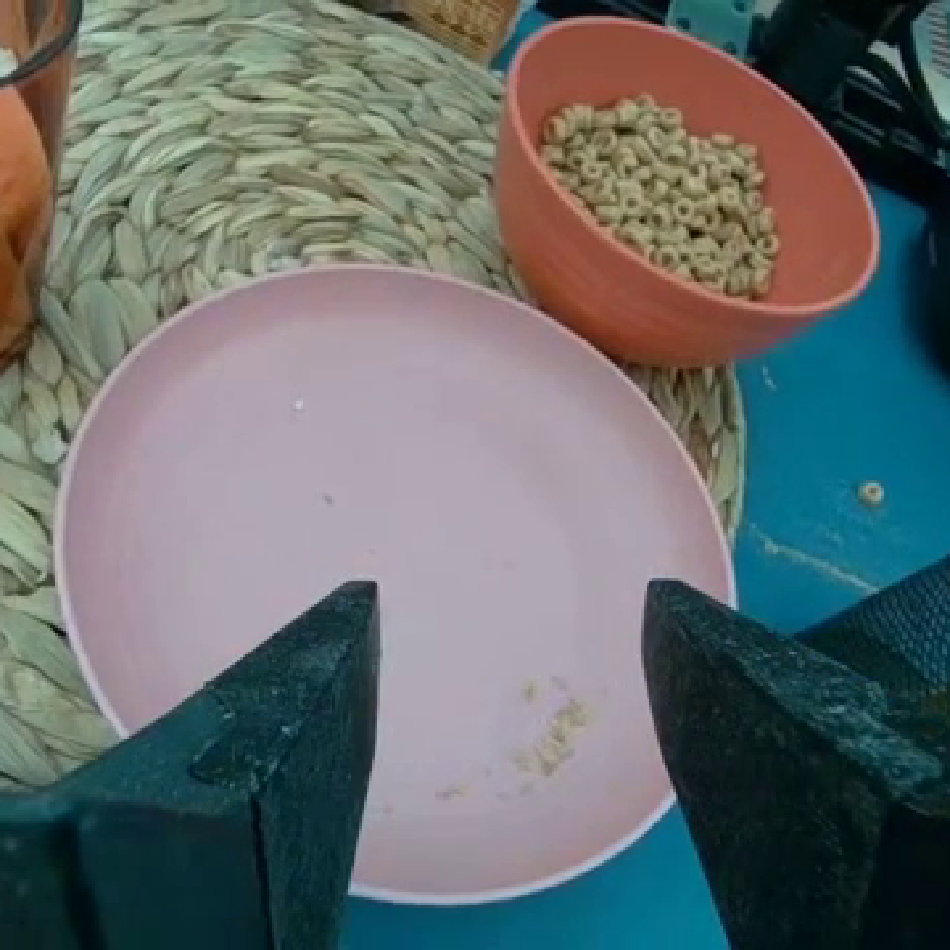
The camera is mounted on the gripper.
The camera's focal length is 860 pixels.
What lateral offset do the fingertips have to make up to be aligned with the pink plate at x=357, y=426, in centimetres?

left 3.9

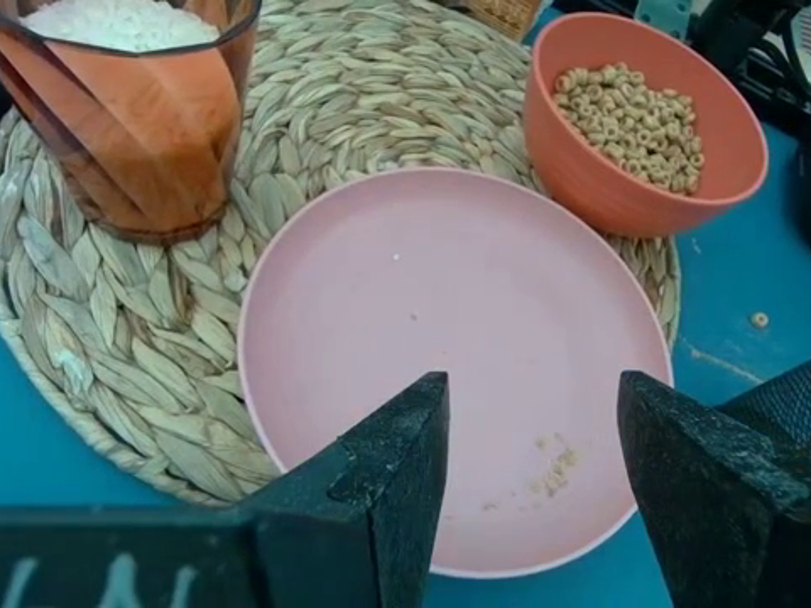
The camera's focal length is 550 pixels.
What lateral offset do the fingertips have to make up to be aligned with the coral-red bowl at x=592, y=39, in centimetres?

right 5.3

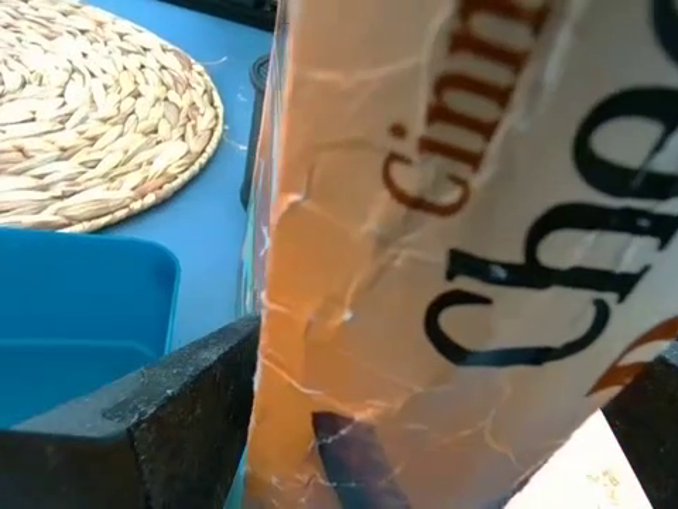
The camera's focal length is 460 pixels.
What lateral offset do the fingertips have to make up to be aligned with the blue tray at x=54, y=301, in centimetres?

left 15.4

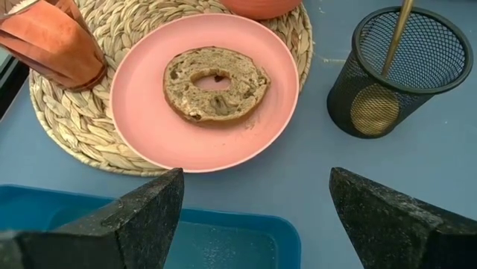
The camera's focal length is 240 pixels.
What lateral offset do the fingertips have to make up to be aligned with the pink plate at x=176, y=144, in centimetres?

left 7.7

